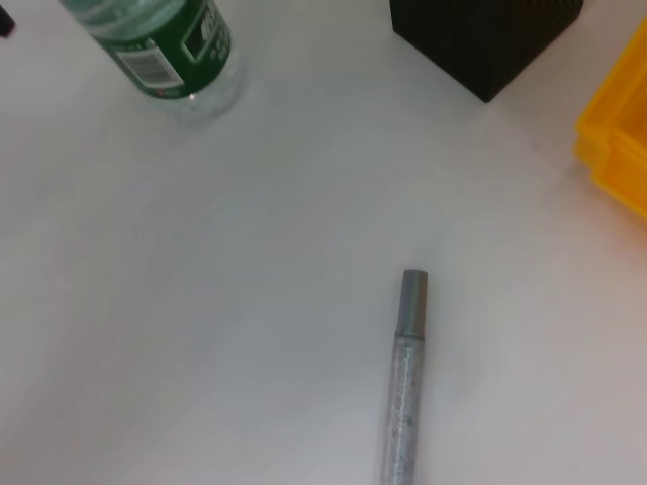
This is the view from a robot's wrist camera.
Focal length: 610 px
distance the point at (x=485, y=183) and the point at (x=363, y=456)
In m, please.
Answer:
about 0.145 metres
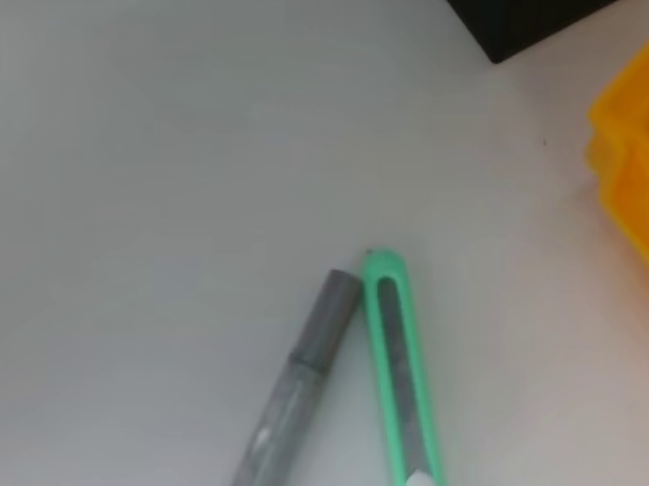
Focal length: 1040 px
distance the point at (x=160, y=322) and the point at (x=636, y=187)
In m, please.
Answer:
about 0.153 metres
